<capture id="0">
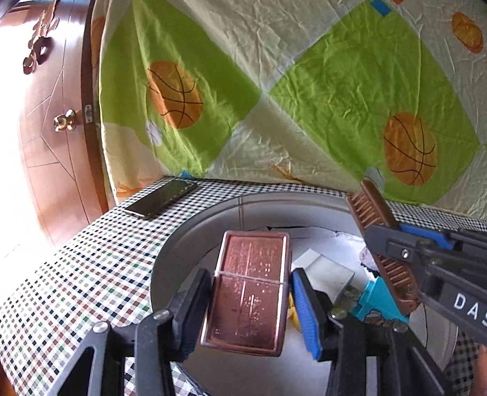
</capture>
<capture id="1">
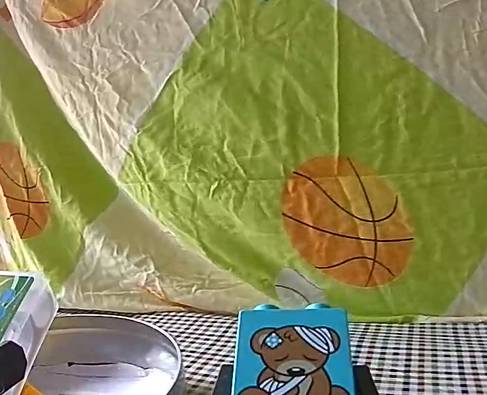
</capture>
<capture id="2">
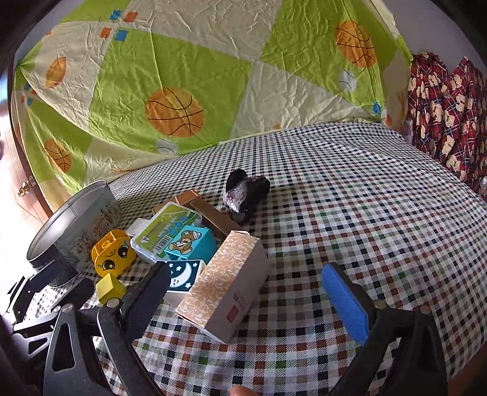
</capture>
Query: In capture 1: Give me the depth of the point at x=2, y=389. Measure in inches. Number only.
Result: 5.1
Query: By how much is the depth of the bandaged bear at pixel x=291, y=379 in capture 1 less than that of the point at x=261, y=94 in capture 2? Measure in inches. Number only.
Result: 12.7
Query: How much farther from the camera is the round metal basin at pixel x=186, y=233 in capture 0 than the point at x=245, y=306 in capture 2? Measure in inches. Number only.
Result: 3.4
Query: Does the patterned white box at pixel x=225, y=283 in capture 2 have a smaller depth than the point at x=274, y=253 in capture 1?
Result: Yes
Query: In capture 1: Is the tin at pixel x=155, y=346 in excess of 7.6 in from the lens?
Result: Yes
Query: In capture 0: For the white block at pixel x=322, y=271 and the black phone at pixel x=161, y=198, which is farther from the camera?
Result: black phone
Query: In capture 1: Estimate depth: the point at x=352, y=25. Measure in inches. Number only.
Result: 17.4
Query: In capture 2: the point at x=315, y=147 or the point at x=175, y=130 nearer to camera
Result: point at x=315, y=147
